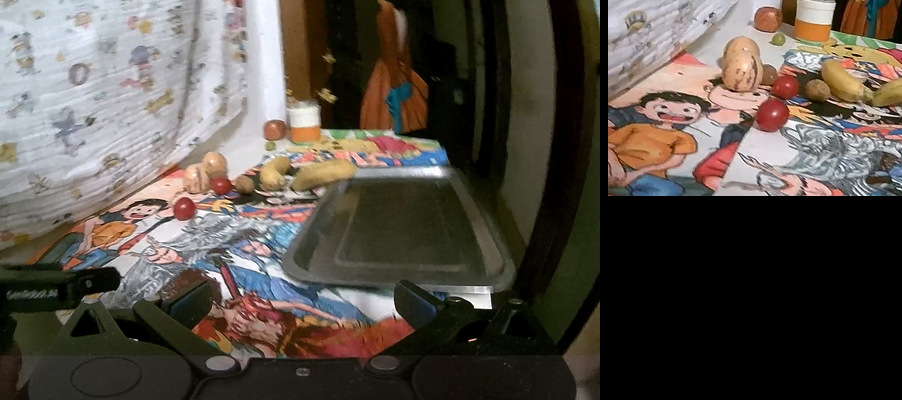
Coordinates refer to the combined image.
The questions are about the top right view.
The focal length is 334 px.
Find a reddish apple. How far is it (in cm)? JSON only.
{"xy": [769, 18], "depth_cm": 71.7}
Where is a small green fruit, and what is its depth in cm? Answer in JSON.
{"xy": [777, 39], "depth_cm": 63.8}
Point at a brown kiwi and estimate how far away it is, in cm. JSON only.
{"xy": [817, 89], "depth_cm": 39.1}
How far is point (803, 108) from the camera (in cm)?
38.3
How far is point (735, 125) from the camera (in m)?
0.322
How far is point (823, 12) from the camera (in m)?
0.660
